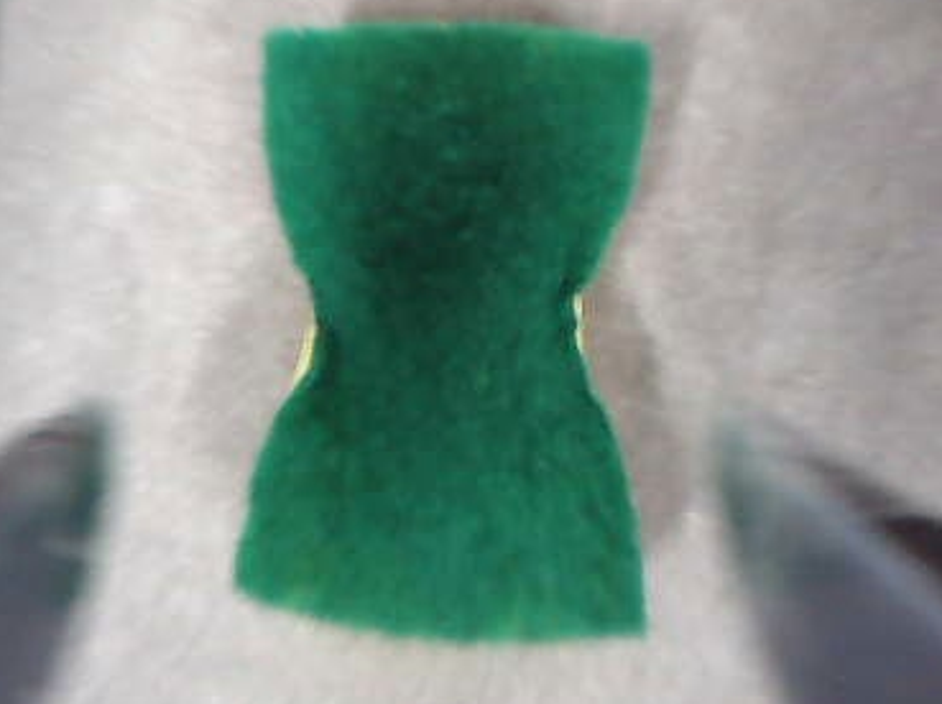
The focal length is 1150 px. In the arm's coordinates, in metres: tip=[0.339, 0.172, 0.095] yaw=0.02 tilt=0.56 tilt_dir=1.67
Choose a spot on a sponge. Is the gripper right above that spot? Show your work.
Sponge: pixel (437, 493)
Spot straight below the gripper: (428, 424)
Gap right in the picture ≈ 0.001 m
Gap up in the picture ≈ -0.010 m
Picture right, in the arm's axes = (cos(yaw), sin(yaw)) = (cos(0.02), sin(0.02)) = (1.000, 0.020)
Picture up, in the arm's axes = (-sin(yaw), cos(yaw)) = (-0.020, 1.000)
Move = gap right · picture right + gap up · picture up = 0.001 · (1.000, 0.020) + (-0.010) · (-0.020, 1.000) = (0.001, -0.010) m
Goal = tip + move = (0.339, 0.172) + (0.001, -0.010) = (0.340, 0.162) m
Length of the move = √(0.001² + (-0.010)²) = 0.010 m
Lined up (within 0.02 m)? 0.010 < 0.02, so yes
